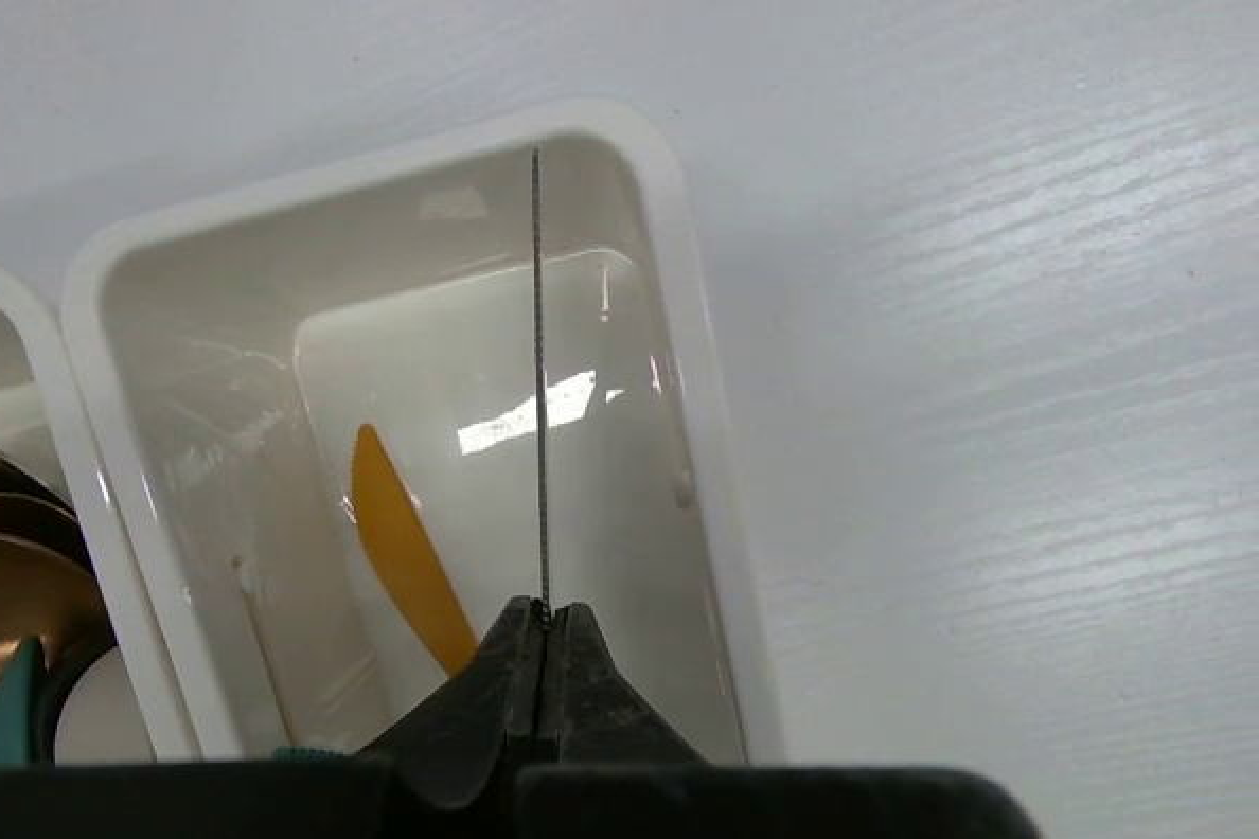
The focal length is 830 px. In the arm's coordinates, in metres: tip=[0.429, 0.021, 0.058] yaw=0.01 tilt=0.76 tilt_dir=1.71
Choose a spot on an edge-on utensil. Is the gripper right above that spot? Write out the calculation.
Edge-on utensil: pixel (541, 382)
Where the gripper would land: (581, 568)
Offset right in the image ≈ -0.009 m
Offset up in the image ≈ 0.041 m
Image right, in the arm's axes = (cos(yaw), sin(yaw)) = (cos(0.01), sin(0.01)) = (1.000, 0.010)
Image up, in the arm's axes = (-sin(yaw), cos(yaw)) = (-0.010, 1.000)
Move = offset right × image right + offset up × image up = -0.009 × (1.000, 0.010) + 0.041 × (-0.010, 1.000) = (-0.009, 0.041) m
Goal = tip + move = (0.429, 0.021) + (-0.009, 0.041) = (0.420, 0.062) m
Length of the move = √((-0.009)² + 0.041²) = 0.042 m
Lined up (within 0.02 m)? 0.042 ≥ 0.02, so no
